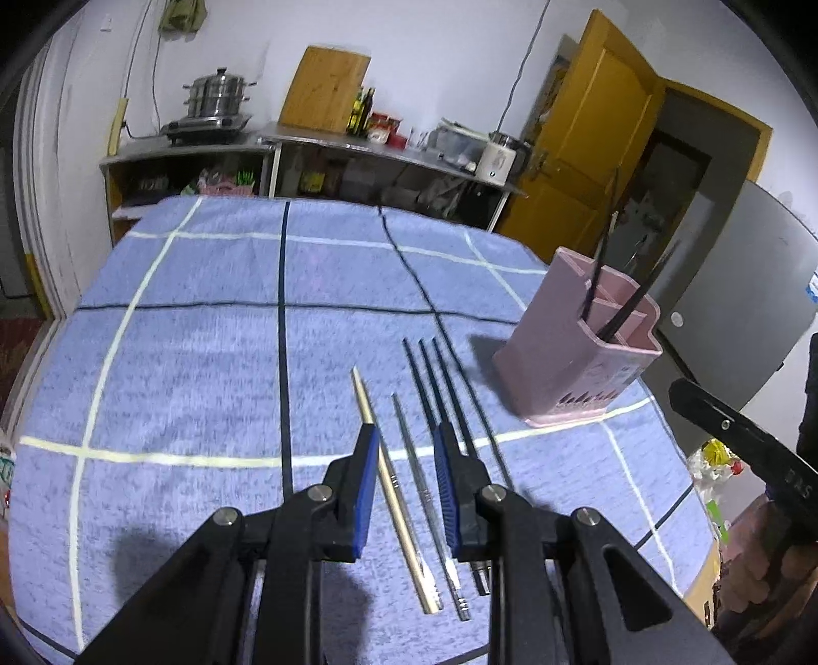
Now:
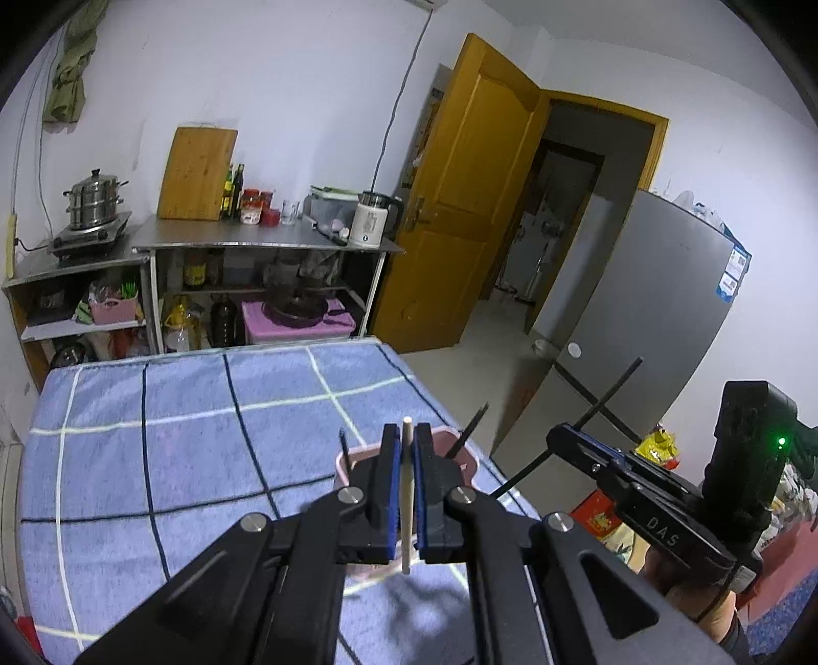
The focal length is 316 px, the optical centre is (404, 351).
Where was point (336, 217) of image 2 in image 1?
[462, 153]
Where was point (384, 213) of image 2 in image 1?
[512, 154]
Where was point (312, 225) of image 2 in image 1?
[438, 156]
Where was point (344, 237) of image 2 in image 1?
[471, 170]
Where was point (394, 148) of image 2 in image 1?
[520, 103]
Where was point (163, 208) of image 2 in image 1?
[287, 116]
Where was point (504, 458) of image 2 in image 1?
hidden
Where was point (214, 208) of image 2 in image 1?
[341, 122]
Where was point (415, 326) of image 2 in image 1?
hidden
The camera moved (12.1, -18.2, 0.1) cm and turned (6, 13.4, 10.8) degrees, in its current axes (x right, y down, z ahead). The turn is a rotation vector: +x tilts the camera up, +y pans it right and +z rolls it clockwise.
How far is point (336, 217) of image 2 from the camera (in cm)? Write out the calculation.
Match in image 1: (462, 153)
Lens distortion: too large to triangulate
Depth ≈ 138.0 cm
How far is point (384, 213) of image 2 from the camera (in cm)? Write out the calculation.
Match in image 1: (512, 154)
Lens distortion: too large to triangulate
Depth ≈ 125.2 cm
